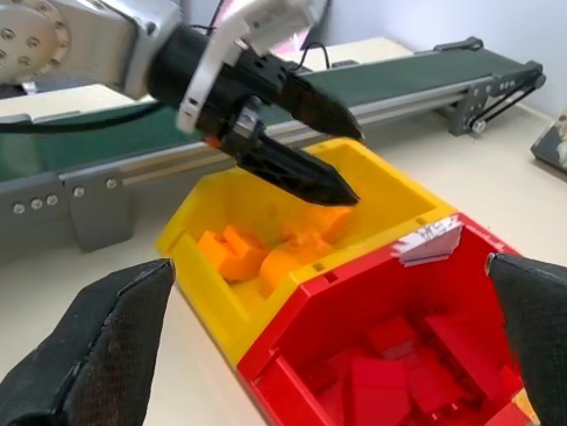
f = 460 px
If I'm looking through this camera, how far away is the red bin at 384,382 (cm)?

26.9

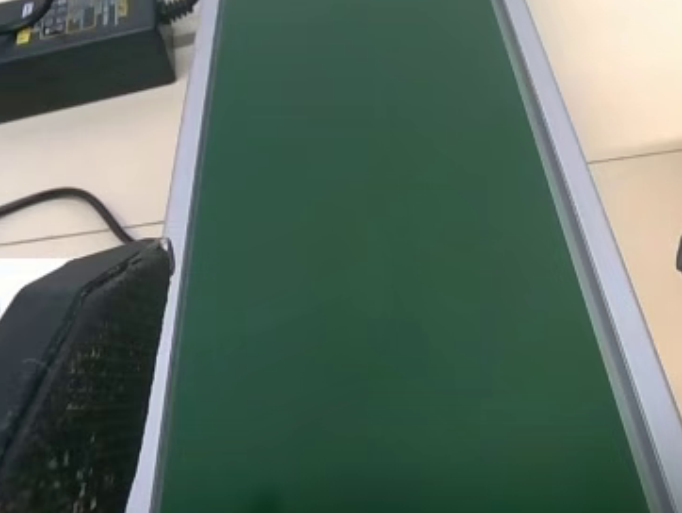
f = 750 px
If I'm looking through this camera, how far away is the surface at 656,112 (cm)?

27.5

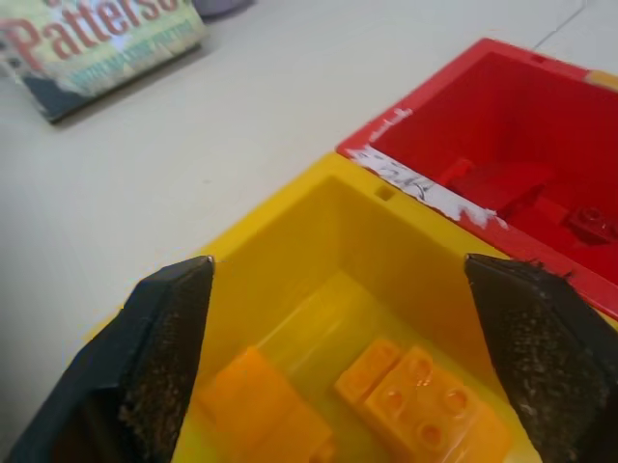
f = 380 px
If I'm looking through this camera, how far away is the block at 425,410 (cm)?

14.4

